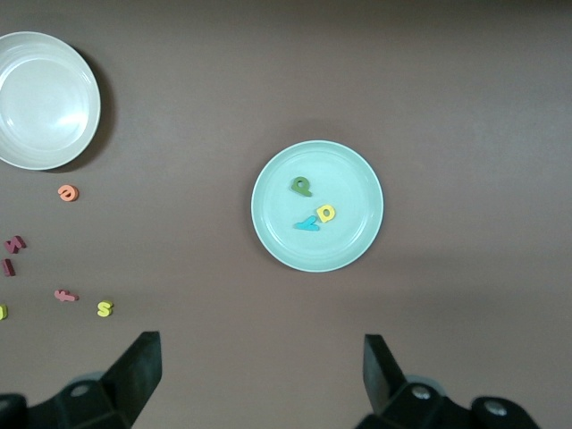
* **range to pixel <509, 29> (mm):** 517
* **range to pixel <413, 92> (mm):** 527
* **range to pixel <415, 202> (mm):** 543
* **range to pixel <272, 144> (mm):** 536
